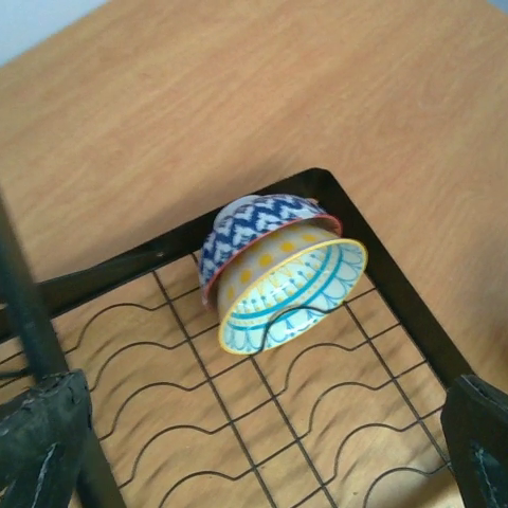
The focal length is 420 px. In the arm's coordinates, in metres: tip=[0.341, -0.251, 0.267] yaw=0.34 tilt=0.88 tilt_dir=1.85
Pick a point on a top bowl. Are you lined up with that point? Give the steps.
Top bowl: pixel (251, 217)
Where the gripper would land, going straight down: (241, 424)
Gap right in the picture ≈ 0.000 m
Gap up in the picture ≈ 0.122 m
Picture right, in the arm's axes = (cos(yaw), sin(yaw)) = (cos(0.34), sin(0.34)) = (0.943, 0.333)
Picture up, in the arm's axes = (-sin(yaw), cos(yaw)) = (-0.333, 0.943)
Move = gap right × picture right + gap up × picture up = 0.000 × (0.943, 0.333) + 0.122 × (-0.333, 0.943) = (-0.041, 0.115) m
Target = tip + move = (0.341, -0.251) + (-0.041, 0.115) = (0.300, -0.136) m
Distance to move = √((-0.041)² + 0.115²) = 0.122 m
Lined up (within 0.02 m)? 0.122 ≥ 0.02, so no
